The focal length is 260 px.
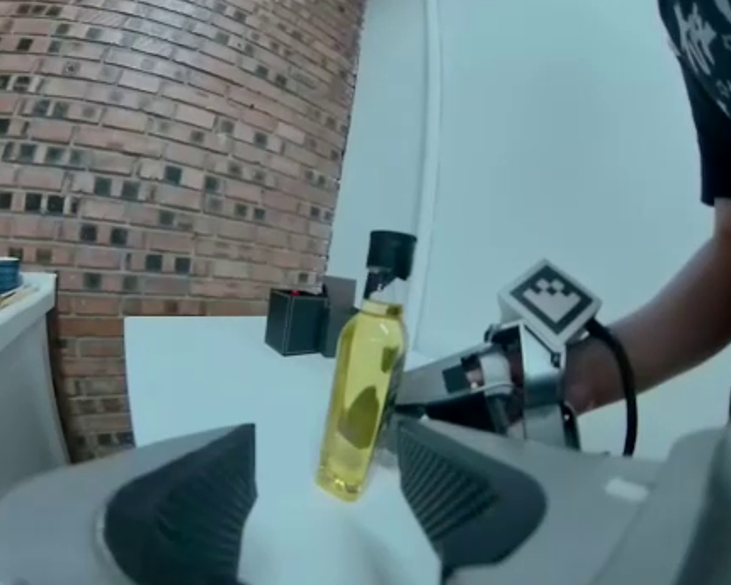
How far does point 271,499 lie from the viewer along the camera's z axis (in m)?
0.146

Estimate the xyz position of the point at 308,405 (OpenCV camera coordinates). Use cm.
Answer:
(-6.8, 14.3, 29.8)

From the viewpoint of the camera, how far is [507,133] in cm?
55.7

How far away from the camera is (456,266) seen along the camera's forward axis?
63.6 cm

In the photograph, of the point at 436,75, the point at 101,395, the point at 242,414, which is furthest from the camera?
the point at 436,75

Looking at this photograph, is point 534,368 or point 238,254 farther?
point 238,254

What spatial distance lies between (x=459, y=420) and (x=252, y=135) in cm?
84.3

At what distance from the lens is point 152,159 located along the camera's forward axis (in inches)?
18.30

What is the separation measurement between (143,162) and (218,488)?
0.745m

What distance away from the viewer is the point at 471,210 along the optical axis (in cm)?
61.7

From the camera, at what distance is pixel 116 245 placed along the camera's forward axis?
44.0cm

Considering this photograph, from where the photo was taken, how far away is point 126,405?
490 millimetres

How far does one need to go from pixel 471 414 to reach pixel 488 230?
0.505 m

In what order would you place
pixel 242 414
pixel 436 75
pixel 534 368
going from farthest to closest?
pixel 436 75 → pixel 242 414 → pixel 534 368

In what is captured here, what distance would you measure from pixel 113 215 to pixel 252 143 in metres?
0.443

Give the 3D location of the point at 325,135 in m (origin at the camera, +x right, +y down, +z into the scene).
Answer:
(-0.129, -0.576, 0.842)

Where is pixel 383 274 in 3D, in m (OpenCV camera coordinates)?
(0.011, -0.011, 0.161)

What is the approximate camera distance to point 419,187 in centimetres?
70.6

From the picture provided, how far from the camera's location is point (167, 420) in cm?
18.9

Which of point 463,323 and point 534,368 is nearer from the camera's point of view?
point 534,368

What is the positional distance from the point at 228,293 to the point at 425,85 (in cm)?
89.7

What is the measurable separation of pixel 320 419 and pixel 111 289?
2.027 ft

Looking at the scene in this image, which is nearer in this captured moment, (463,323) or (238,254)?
(463,323)
